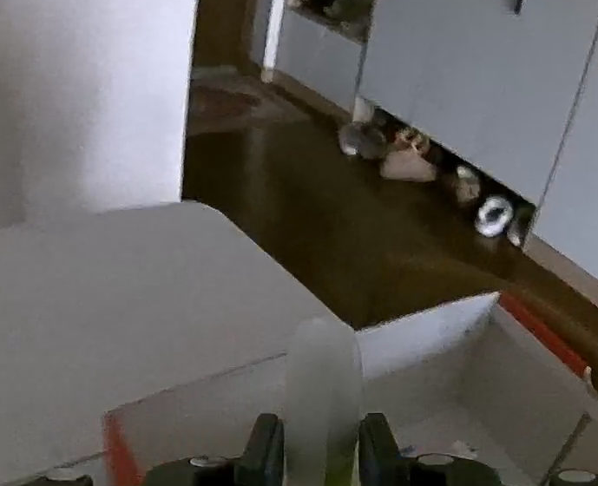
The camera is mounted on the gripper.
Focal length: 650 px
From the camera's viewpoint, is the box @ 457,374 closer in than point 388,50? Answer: Yes.
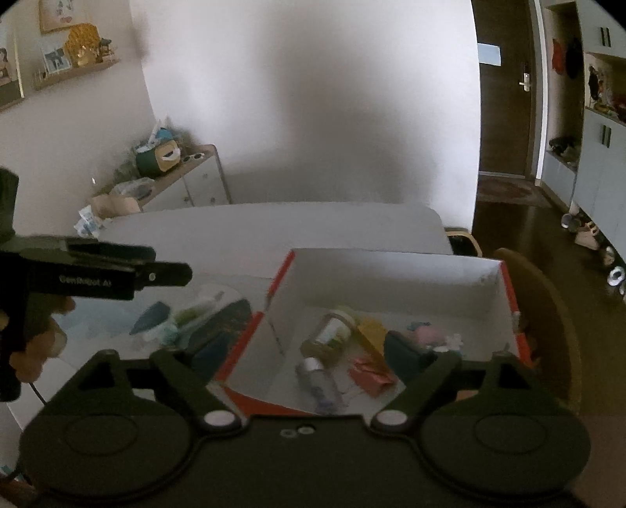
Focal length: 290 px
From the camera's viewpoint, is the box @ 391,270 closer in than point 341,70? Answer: Yes.
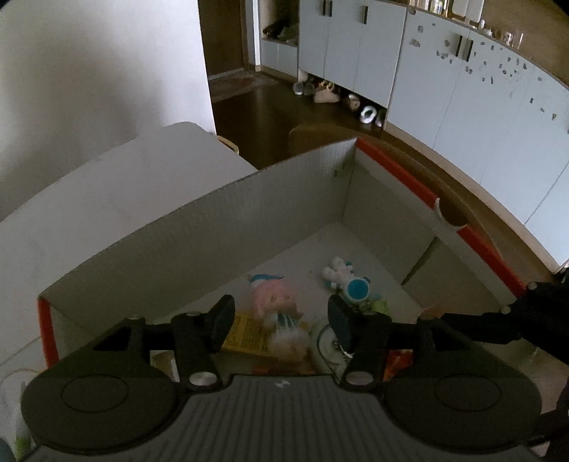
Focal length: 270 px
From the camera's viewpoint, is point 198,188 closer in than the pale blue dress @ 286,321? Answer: No.
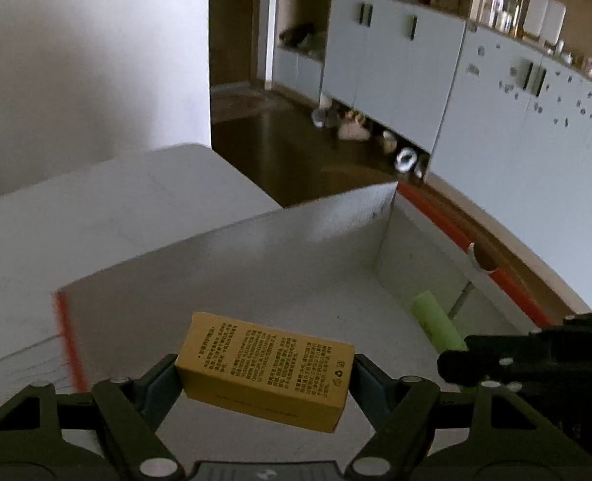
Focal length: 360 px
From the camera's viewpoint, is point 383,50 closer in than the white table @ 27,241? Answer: No.
